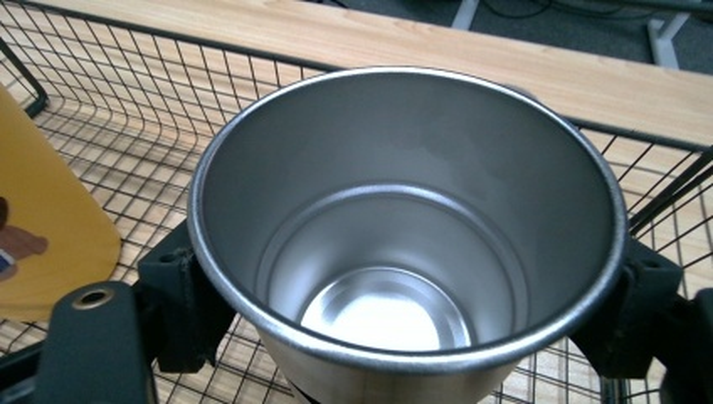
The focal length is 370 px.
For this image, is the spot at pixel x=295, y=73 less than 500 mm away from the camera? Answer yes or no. Yes.
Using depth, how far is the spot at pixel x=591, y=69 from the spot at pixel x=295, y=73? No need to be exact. 224 mm.
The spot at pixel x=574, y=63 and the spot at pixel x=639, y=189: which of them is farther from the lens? The spot at pixel x=574, y=63.
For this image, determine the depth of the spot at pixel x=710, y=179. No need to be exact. 217 mm.
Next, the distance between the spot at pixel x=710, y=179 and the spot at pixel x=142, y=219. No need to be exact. 329 mm.
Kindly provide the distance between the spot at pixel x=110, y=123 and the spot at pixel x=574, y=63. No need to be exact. 339 mm.
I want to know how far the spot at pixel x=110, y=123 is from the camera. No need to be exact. 241 mm.
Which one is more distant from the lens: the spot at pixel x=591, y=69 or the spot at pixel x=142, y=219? The spot at pixel x=591, y=69.
